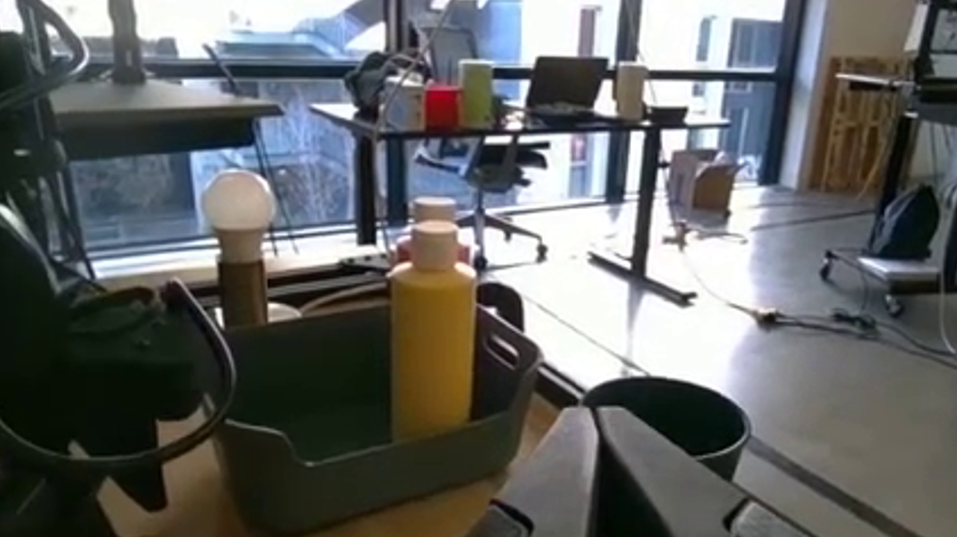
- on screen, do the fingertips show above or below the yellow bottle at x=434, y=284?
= below
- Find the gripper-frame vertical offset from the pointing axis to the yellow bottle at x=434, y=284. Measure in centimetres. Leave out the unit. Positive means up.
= -8.0
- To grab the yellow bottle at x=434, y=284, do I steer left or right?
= left
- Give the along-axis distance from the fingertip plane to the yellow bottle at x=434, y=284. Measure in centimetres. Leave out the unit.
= 30.1
